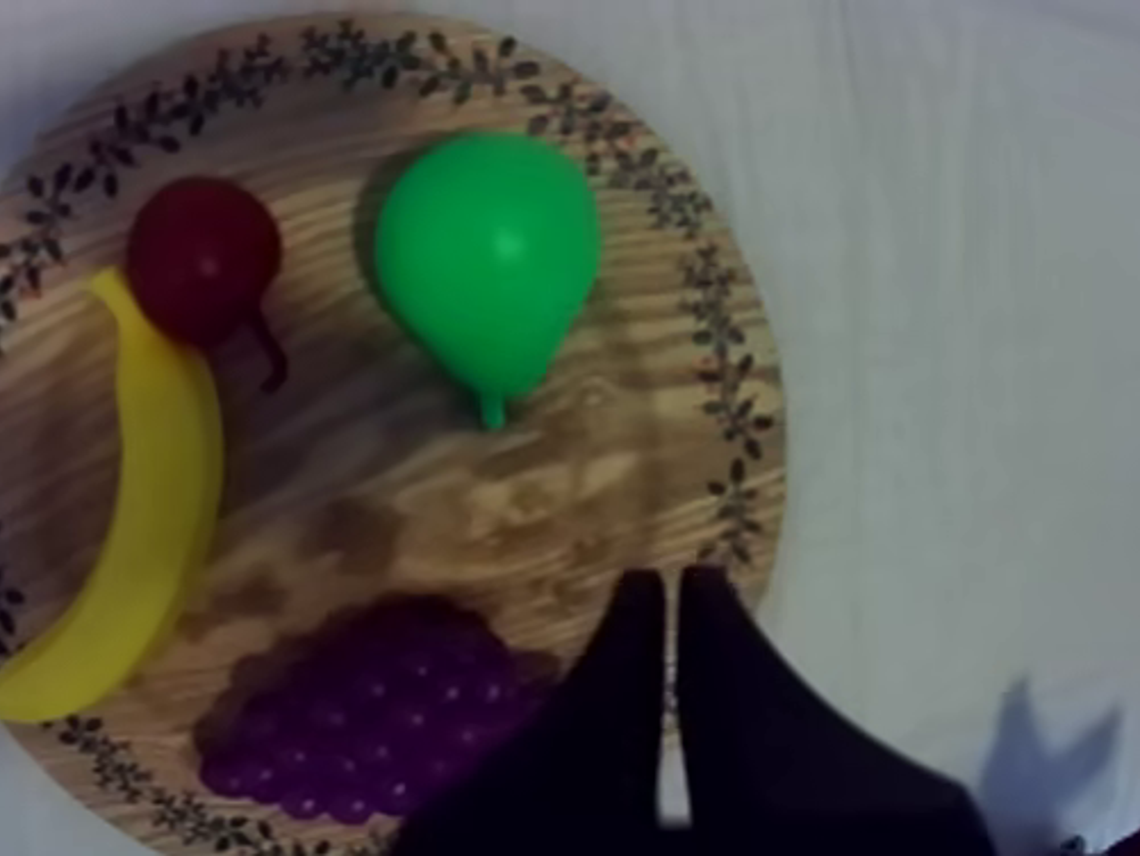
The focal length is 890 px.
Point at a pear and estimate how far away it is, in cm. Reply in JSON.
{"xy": [490, 247], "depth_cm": 24.0}
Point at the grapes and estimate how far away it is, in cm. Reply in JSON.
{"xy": [362, 704], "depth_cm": 26.6}
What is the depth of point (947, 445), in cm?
38.9
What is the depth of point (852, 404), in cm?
36.7
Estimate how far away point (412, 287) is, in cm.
24.5
